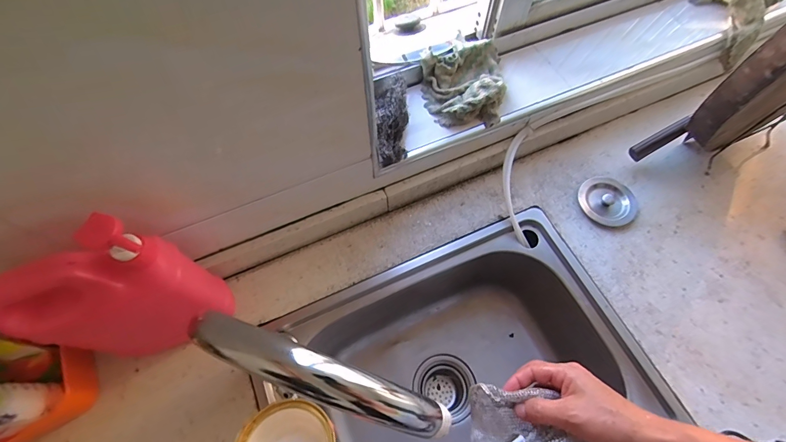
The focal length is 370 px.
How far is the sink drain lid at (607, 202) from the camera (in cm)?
59.4
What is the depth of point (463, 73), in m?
0.535
